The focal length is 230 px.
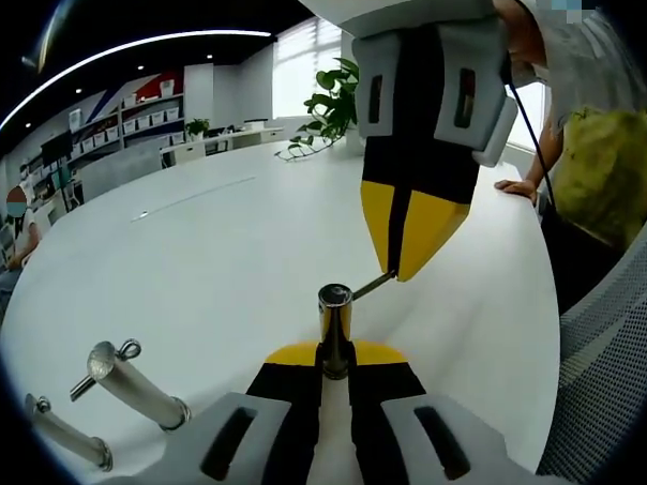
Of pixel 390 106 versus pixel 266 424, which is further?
pixel 390 106

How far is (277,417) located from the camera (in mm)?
50

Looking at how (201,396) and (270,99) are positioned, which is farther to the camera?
(270,99)

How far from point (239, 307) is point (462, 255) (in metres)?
0.226

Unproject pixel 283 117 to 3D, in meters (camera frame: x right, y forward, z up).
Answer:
(-0.709, 3.446, 2.165)

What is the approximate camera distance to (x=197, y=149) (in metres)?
2.275

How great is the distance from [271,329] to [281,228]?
0.483 feet

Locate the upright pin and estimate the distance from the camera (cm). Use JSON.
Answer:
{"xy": [334, 313], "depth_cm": 8.7}

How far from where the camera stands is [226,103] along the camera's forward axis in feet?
13.656

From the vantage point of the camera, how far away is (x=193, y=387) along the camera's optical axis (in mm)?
99

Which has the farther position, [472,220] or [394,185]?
[472,220]

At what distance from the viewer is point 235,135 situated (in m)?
2.724

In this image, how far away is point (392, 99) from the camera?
0.084m

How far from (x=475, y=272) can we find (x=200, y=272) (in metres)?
0.271

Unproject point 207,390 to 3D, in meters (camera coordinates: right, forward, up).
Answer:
(-0.069, 0.099, -0.087)

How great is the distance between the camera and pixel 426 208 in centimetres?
8.2

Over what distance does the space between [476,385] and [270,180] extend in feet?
1.547

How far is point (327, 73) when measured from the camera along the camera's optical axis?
1.989 feet
